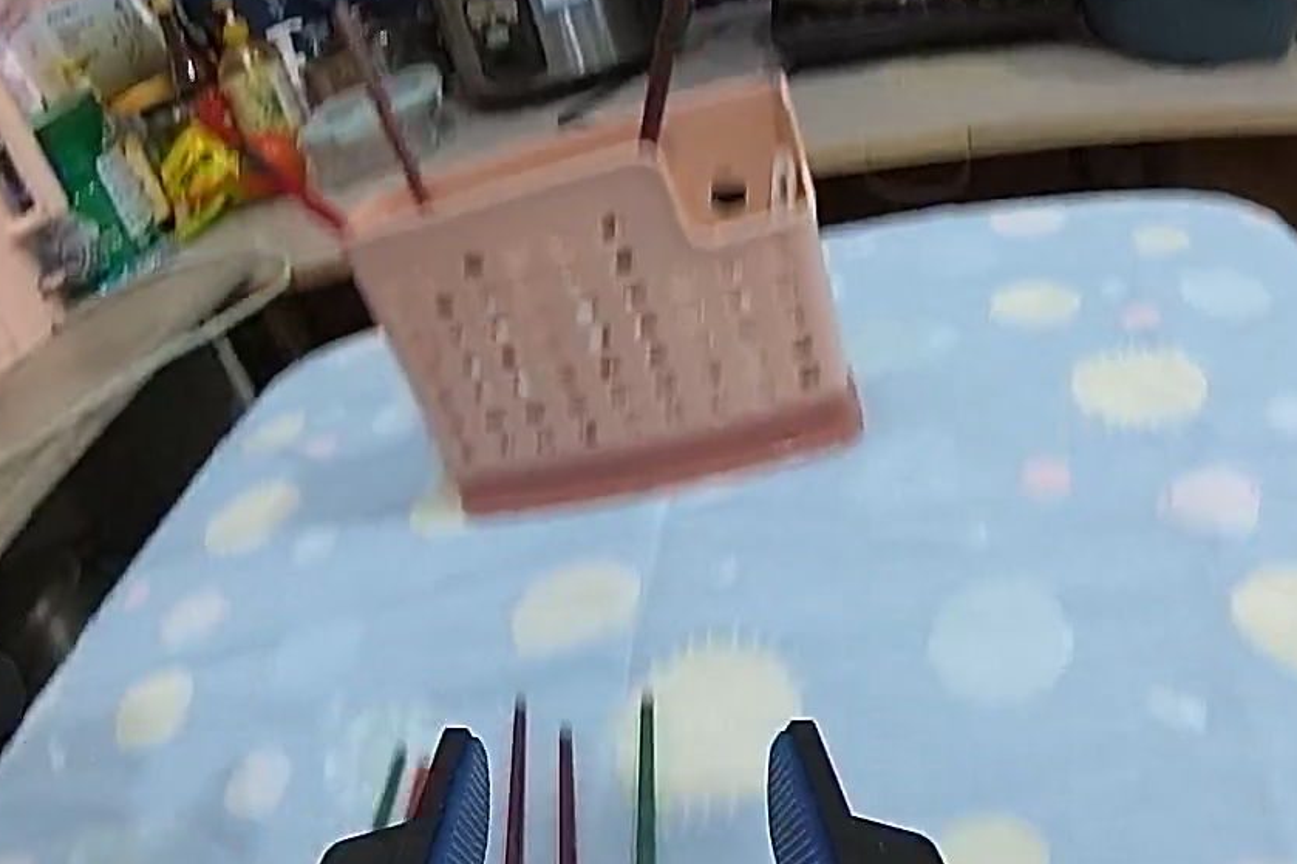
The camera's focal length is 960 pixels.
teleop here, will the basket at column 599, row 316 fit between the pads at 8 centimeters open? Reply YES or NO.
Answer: NO.
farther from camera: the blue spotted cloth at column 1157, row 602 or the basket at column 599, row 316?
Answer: The basket is farther.
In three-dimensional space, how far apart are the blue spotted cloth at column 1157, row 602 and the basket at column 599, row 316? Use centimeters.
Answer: 23.1 centimeters
